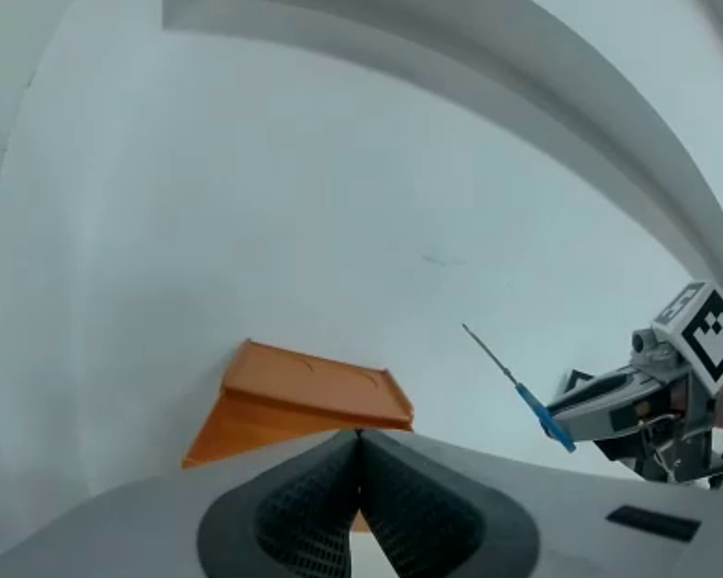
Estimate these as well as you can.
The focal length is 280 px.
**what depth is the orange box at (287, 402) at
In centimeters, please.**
Approx. 35.3 cm

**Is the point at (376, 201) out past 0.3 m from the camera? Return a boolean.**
True

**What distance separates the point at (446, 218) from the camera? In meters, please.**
Approx. 0.540 m

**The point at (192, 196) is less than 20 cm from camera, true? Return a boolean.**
False

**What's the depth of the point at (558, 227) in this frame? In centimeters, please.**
Approx. 60.0 cm

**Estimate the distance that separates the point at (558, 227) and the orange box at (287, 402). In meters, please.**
Approx. 0.702 m

